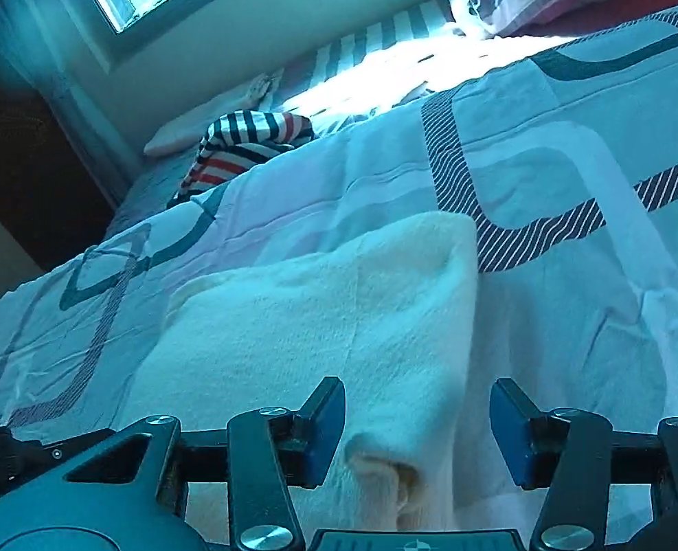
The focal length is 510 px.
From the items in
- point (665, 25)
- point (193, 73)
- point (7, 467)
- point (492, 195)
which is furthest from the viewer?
point (193, 73)

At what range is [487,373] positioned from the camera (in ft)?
0.70

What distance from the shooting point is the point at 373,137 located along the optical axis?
41.6 cm

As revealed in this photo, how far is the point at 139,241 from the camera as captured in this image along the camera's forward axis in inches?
20.74

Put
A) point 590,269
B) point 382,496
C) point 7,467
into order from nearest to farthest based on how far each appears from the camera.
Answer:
point 382,496 < point 7,467 < point 590,269

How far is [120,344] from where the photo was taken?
400 mm

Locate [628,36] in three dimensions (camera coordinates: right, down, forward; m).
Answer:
(0.230, -0.198, 0.338)

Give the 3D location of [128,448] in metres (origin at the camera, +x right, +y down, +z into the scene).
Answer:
(-0.038, 0.030, 0.082)

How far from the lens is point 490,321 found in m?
0.23

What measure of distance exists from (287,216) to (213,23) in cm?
175.4

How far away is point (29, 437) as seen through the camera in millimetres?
381

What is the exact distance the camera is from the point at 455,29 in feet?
4.19

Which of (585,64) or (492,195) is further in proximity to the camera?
(585,64)

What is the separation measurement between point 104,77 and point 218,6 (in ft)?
2.00

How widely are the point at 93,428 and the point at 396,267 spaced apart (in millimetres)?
260

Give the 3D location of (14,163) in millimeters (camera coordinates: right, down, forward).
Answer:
(-1682, -544, 2196)

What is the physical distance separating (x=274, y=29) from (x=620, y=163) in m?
1.84

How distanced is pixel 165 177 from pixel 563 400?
1.61 metres

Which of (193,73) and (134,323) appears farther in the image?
(193,73)

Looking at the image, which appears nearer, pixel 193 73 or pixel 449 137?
pixel 449 137

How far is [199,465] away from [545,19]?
4.087 ft

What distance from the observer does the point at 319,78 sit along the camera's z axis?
60.28 inches

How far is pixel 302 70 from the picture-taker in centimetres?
169.5
